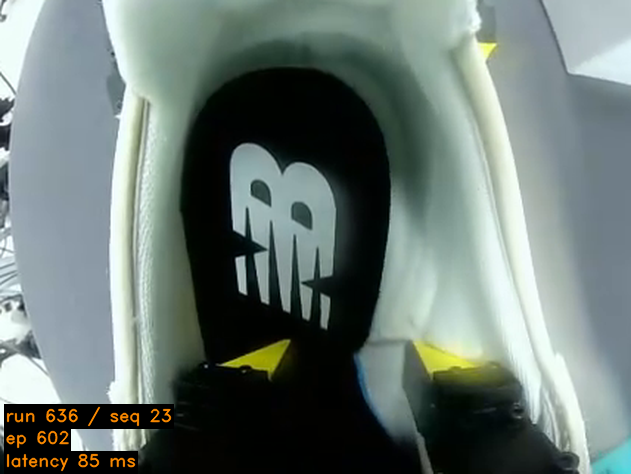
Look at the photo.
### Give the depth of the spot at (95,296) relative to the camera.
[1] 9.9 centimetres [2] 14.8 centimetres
2

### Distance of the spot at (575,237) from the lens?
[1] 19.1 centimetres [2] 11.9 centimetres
2

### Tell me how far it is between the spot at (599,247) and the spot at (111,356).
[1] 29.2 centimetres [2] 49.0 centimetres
1

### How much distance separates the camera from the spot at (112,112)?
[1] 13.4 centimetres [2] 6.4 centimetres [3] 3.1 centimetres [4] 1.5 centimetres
1

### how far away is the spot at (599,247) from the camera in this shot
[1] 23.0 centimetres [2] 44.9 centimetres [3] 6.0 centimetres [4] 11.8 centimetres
4

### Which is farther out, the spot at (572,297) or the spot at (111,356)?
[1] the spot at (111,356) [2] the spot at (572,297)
1

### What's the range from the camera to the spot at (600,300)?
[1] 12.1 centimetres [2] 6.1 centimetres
1

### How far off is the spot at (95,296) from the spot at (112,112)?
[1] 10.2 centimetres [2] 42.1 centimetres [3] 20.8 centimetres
1

